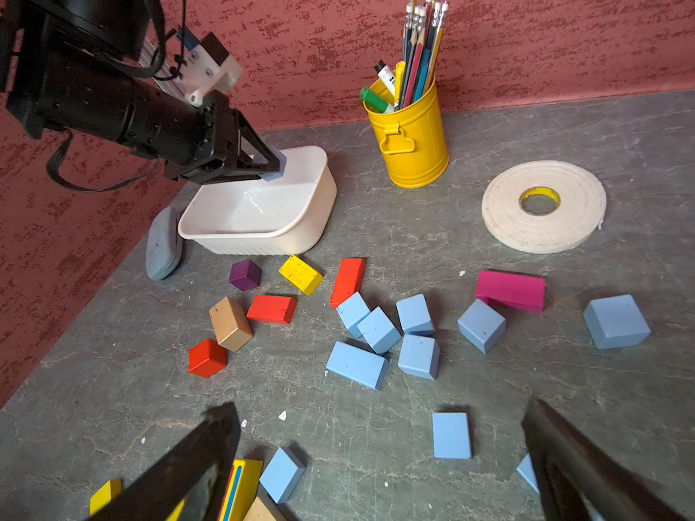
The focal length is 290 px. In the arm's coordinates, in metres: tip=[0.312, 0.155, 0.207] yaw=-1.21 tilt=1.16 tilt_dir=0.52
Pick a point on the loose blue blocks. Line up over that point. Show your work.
Loose blue blocks: pixel (378, 332)
Going straight down, the gripper lands at: (461, 471)
Error right in the picture ≈ -0.059 m
Error up in the picture ≈ 0.105 m
Picture right, in the arm's axes = (cos(yaw), sin(yaw)) = (cos(-1.21), sin(-1.21)) = (0.353, -0.936)
Picture up, in the arm's axes = (-sin(yaw), cos(yaw)) = (0.936, 0.353)
Move = error right × picture right + error up × picture up = -0.059 × (0.353, -0.936) + 0.105 × (0.936, 0.353) = (0.077, 0.092) m
Target = tip + move = (0.312, 0.155) + (0.077, 0.092) = (0.389, 0.247) m
Length of the move = √(0.077² + 0.092²) = 0.120 m
Lined up before the move (within 0.02 m)? 0.120 ≥ 0.02, so no
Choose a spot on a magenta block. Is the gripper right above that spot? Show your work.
Magenta block: pixel (509, 291)
Going straight down, the gripper lands at: (461, 471)
Error right in the picture ≈ 0.071 m
Error up in the picture ≈ 0.132 m
Picture right, in the arm's axes = (cos(yaw), sin(yaw)) = (cos(-1.21), sin(-1.21)) = (0.353, -0.936)
Picture up, in the arm's axes = (-sin(yaw), cos(yaw)) = (0.936, 0.353)
Move = error right × picture right + error up × picture up = 0.071 × (0.353, -0.936) + 0.132 × (0.936, 0.353) = (0.149, -0.020) m
Target = tip + move = (0.312, 0.155) + (0.149, -0.020) = (0.461, 0.135) m
Length of the move = √(0.149² + (-0.020)²) = 0.150 m
Lined up (within 0.02 m)? 0.150 ≥ 0.02, so no
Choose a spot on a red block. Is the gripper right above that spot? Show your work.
Red block: pixel (347, 280)
Going straight down, the gripper lands at: (461, 471)
Error right in the picture ≈ -0.103 m
Error up in the picture ≈ 0.179 m
Picture right, in the arm's axes = (cos(yaw), sin(yaw)) = (cos(-1.21), sin(-1.21)) = (0.353, -0.936)
Picture up, in the arm's axes = (-sin(yaw), cos(yaw)) = (0.936, 0.353)
Move = error right × picture right + error up × picture up = -0.103 × (0.353, -0.936) + 0.179 × (0.936, 0.353) = (0.131, 0.160) m
Target = tip + move = (0.312, 0.155) + (0.131, 0.160) = (0.443, 0.315) m
Length of the move = √(0.131² + 0.160²) = 0.207 m
Lined up (within 0.02 m)? 0.207 ≥ 0.02, so no
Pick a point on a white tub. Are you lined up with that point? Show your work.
White tub: pixel (263, 244)
Going straight down, the gripper lands at: (461, 471)
Error right in the picture ≈ -0.217 m
Error up in the picture ≈ 0.238 m
Picture right, in the arm's axes = (cos(yaw), sin(yaw)) = (cos(-1.21), sin(-1.21)) = (0.353, -0.936)
Picture up, in the arm's axes = (-sin(yaw), cos(yaw)) = (0.936, 0.353)
Move = error right × picture right + error up × picture up = -0.217 × (0.353, -0.936) + 0.238 × (0.936, 0.353) = (0.146, 0.287) m
Target = tip + move = (0.312, 0.155) + (0.146, 0.287) = (0.458, 0.442) m
Length of the move = √(0.146² + 0.287²) = 0.322 m
Lined up (within 0.02 m)? 0.322 ≥ 0.02, so no
